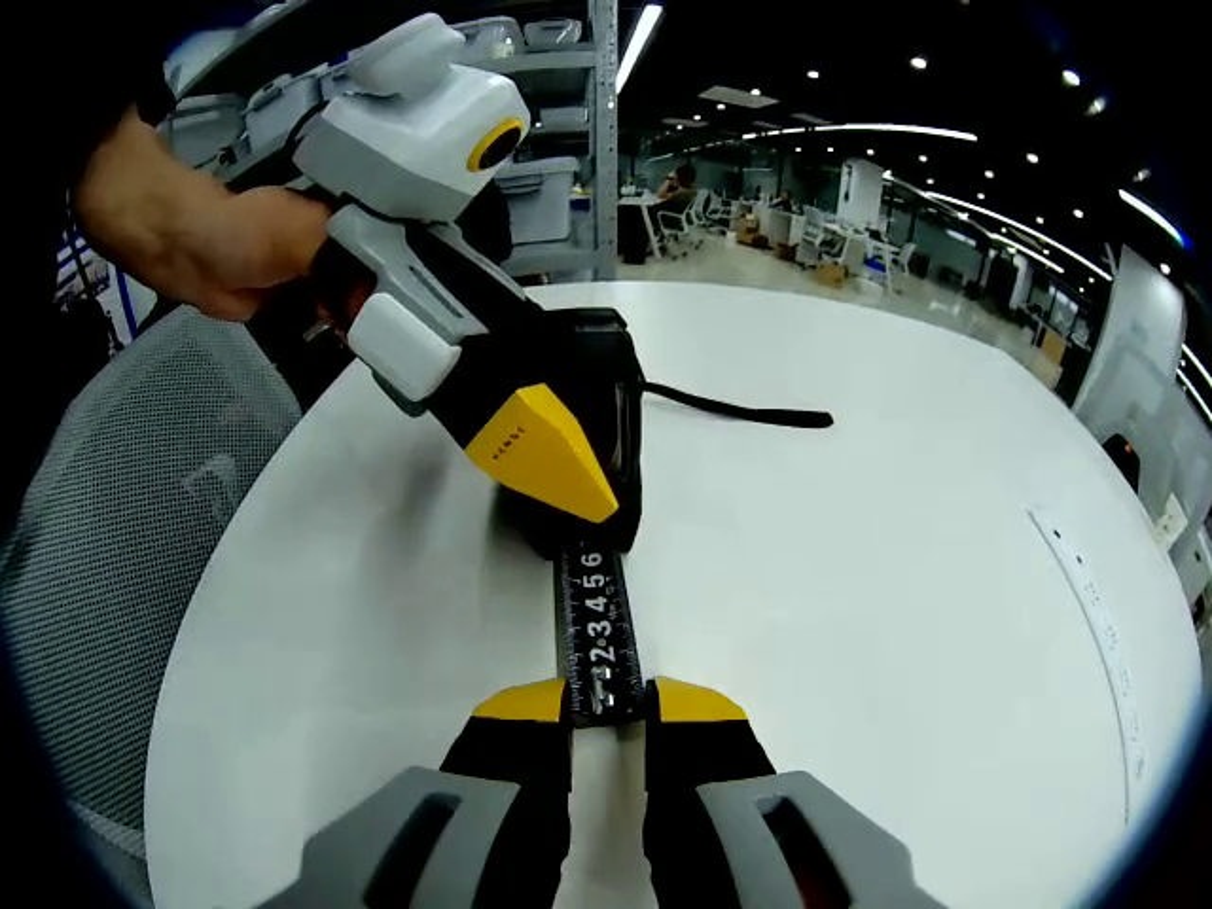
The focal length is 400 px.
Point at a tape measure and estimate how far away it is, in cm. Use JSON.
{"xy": [595, 635], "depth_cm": 12.1}
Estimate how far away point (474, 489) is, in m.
0.201
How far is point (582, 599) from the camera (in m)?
0.133
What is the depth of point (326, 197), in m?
0.084
